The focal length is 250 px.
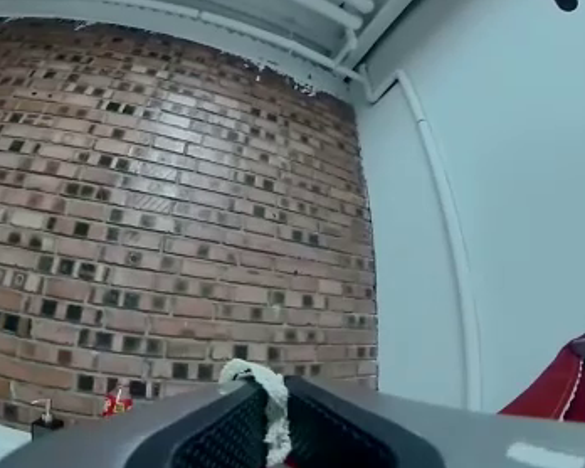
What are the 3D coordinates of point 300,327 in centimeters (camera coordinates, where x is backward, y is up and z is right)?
(-83.5, -32.0, 3.0)

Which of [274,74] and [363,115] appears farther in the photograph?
[363,115]

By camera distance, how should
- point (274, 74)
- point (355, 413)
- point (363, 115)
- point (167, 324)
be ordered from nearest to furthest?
point (355, 413) < point (167, 324) < point (274, 74) < point (363, 115)

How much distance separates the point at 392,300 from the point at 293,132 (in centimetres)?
84.9

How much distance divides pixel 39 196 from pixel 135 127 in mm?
402

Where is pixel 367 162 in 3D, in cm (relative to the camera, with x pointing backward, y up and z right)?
(-129.4, 37.2, 38.9)

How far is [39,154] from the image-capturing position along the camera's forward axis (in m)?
0.585

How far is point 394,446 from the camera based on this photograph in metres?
0.051

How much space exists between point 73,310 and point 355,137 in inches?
57.66

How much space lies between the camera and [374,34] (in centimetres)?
125.2

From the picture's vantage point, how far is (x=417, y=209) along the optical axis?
37.87 inches

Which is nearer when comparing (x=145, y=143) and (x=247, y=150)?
(x=145, y=143)

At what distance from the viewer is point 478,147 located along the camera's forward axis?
30.23 inches

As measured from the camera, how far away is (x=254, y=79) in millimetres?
1152

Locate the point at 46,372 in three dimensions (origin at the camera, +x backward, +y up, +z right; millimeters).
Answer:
(-426, -354, -641)

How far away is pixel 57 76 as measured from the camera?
0.681 metres

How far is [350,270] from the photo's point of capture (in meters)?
1.029

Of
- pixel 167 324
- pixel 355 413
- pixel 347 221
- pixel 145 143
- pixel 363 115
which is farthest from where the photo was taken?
pixel 363 115

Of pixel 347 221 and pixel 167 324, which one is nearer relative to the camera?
pixel 167 324

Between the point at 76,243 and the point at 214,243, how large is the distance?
0.421 metres

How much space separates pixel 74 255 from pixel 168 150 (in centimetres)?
46.8

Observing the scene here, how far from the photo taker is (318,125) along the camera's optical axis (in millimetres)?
1250

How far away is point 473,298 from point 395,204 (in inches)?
20.11
